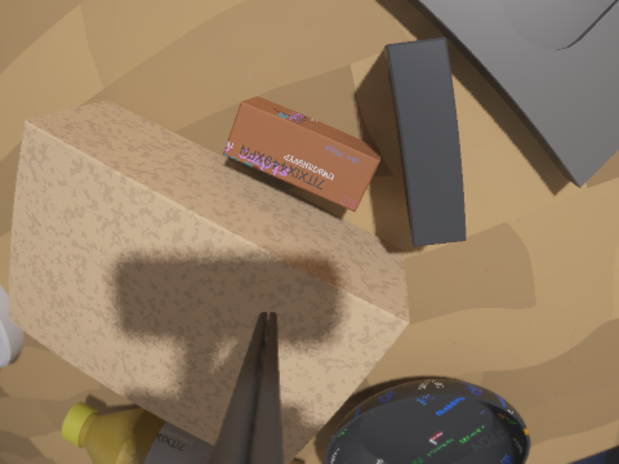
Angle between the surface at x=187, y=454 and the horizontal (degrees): 82
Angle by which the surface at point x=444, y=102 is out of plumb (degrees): 90
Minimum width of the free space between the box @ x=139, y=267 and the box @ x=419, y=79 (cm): 1.7
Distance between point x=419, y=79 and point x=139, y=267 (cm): 11.5
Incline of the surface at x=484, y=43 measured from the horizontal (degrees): 0
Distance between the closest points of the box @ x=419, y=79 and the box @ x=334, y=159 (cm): 0.8
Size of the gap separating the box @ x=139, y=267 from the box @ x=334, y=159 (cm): 0.9
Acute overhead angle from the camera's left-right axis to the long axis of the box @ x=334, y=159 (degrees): 22
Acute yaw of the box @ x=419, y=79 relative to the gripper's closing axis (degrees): 80
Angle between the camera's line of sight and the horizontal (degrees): 65
